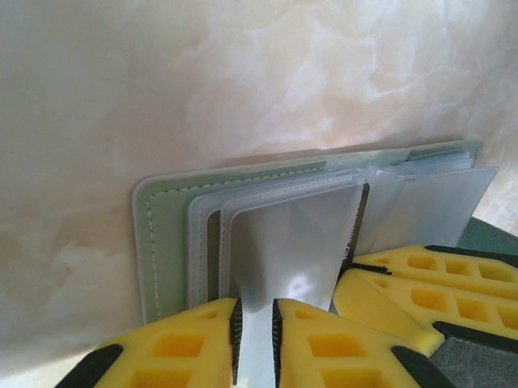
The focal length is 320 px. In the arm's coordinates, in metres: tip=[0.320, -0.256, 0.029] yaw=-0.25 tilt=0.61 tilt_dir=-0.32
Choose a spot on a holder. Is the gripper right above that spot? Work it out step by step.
Holder: at (164, 242)
Where the gripper would land: (248, 303)
Offset right in the image ≈ -0.020 m
Offset up in the image ≈ 0.025 m
Image right, in the arm's axes = (cos(yaw), sin(yaw)) = (cos(-0.25), sin(-0.25)) = (0.969, -0.247)
Image up, in the arm's axes = (-sin(yaw), cos(yaw)) = (0.247, 0.969)
Move = offset right × image right + offset up × image up = -0.020 × (0.969, -0.247) + 0.025 × (0.247, 0.969) = (-0.013, 0.029) m
Target = tip + move = (0.320, -0.256) + (-0.013, 0.029) = (0.307, -0.227) m
Length of the move = √((-0.013)² + 0.029²) = 0.032 m
Lined up (within 0.02 m)? 0.032 ≥ 0.02, so no
